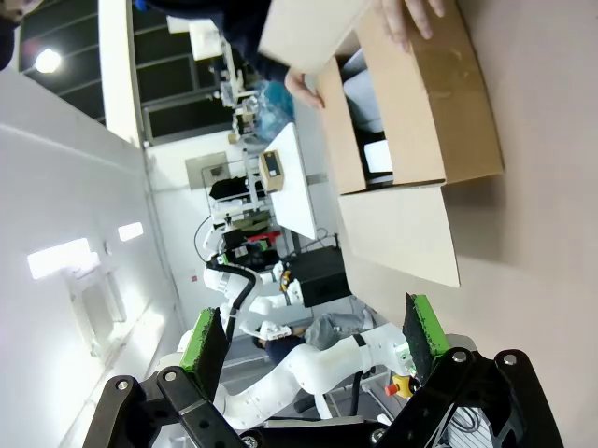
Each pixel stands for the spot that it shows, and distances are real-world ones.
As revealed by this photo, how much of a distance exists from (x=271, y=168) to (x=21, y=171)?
170.8cm

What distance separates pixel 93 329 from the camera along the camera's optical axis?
2.247 m

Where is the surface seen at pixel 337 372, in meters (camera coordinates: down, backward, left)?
(0.380, -0.854, -0.103)

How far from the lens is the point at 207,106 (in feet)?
17.118

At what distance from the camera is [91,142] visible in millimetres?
2985

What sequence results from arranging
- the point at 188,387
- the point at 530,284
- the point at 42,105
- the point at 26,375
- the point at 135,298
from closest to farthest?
the point at 188,387
the point at 530,284
the point at 26,375
the point at 42,105
the point at 135,298

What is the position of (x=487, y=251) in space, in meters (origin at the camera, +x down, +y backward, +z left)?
(0.029, -0.427, -0.263)

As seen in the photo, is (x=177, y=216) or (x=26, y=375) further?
(x=177, y=216)

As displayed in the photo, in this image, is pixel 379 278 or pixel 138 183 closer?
pixel 379 278

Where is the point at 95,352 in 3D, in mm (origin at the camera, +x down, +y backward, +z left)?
(921, -2148, 1547)

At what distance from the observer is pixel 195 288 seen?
5304 mm

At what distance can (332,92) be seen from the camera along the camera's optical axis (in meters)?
0.576

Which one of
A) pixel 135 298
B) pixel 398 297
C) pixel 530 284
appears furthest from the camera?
pixel 135 298

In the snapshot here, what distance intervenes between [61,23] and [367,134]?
616.6cm

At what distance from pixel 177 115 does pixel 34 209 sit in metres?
3.696

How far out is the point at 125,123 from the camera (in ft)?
15.039

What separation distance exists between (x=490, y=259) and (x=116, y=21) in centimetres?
611.5

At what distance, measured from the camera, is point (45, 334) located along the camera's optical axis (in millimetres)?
1606

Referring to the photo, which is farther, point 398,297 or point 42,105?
point 42,105

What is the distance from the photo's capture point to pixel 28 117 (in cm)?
180.0

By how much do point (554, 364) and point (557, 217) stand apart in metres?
0.187

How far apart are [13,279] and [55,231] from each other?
0.678 meters

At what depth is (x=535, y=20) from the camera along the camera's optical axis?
0.238 metres
